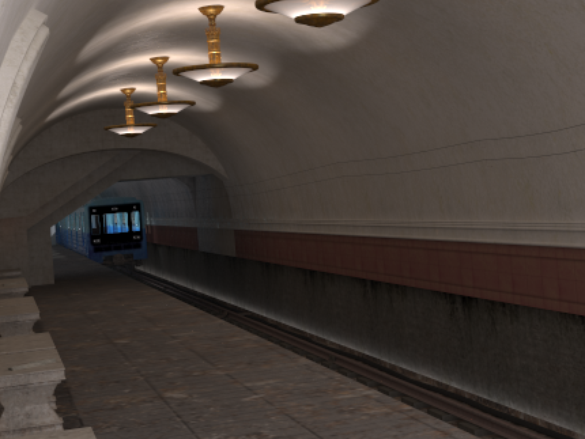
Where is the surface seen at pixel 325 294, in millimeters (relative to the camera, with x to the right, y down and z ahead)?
(618, 1351, 22106)

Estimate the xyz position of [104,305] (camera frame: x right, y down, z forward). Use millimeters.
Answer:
(-3352, 1521, 22403)

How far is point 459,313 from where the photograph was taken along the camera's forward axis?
1552 cm

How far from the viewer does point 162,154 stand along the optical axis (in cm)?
3108

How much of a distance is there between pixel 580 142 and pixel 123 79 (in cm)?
1209

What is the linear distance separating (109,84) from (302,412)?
13.6 metres

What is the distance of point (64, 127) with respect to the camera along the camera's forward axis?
28112 mm

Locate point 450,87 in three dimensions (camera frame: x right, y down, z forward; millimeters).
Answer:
(1782, -1486, 13458)

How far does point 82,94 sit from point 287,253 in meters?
5.19

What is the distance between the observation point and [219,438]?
905 centimetres

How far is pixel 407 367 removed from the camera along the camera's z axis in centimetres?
1780

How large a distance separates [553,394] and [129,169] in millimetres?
19488

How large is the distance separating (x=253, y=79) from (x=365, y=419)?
36.4 ft

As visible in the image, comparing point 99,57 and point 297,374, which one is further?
point 99,57

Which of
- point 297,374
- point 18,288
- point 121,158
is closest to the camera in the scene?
point 297,374

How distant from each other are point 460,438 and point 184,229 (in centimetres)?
3021

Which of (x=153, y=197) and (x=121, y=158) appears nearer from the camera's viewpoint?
(x=121, y=158)

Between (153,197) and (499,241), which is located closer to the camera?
(499,241)

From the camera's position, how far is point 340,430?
8879 millimetres

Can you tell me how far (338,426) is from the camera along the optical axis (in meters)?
9.05

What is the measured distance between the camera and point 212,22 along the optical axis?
1430cm

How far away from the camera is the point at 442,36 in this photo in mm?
12459

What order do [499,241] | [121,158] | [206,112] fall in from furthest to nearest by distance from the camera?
[121,158] → [206,112] → [499,241]
